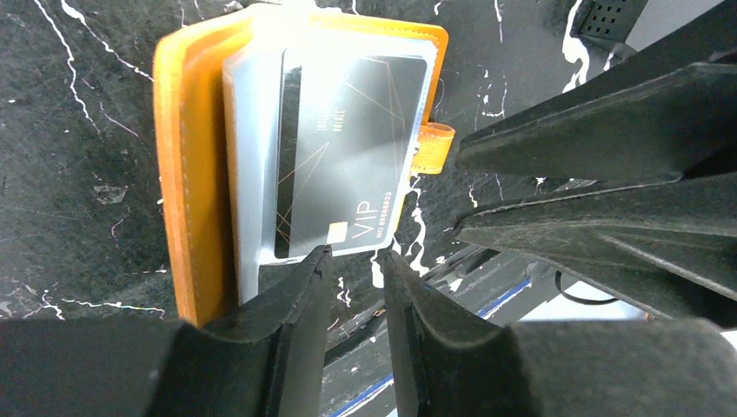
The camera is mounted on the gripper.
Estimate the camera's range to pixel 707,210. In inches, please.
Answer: 2.9 inches
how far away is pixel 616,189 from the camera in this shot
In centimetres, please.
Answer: 9.1 centimetres
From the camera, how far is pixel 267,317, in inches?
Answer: 3.2 inches
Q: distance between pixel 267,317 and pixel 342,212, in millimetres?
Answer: 84 millimetres
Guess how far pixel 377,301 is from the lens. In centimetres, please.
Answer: 23.9 centimetres
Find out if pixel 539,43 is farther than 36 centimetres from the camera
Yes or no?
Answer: no
